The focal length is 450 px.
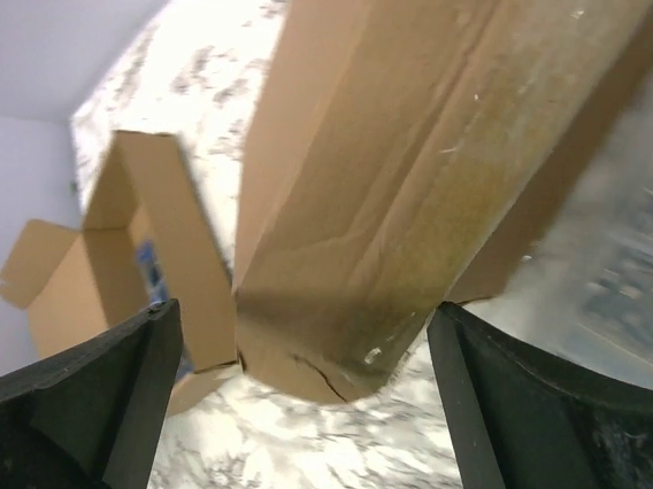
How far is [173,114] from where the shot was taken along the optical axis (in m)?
0.501

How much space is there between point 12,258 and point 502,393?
679 mm

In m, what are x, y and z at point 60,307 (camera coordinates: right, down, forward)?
(-0.368, 0.087, 0.612)

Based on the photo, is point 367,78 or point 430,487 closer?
point 367,78

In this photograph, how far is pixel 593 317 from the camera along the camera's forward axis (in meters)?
0.219

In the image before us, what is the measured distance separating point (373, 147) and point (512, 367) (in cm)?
6.2

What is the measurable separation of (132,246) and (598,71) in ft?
1.922

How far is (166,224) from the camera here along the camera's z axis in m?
0.426

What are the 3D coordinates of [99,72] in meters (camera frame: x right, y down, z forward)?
(-0.320, -0.242, 0.630)

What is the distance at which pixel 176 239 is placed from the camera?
424 millimetres

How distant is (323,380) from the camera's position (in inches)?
5.95

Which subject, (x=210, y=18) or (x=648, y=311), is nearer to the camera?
(x=648, y=311)

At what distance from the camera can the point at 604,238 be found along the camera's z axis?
0.705 feet

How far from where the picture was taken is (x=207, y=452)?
49.8 cm

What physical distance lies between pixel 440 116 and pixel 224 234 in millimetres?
359

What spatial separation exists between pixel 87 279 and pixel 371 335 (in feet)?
1.696

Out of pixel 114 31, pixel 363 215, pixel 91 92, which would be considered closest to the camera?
pixel 363 215

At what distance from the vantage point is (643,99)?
201 millimetres

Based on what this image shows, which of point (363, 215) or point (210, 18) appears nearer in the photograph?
point (363, 215)

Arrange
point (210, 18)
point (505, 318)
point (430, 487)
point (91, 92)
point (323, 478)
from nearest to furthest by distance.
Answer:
point (505, 318) < point (430, 487) < point (323, 478) < point (210, 18) < point (91, 92)

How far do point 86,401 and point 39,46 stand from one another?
2.028 feet

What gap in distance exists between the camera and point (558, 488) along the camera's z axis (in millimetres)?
69

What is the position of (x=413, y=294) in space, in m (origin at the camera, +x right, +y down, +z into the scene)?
(0.026, 0.015, 0.133)
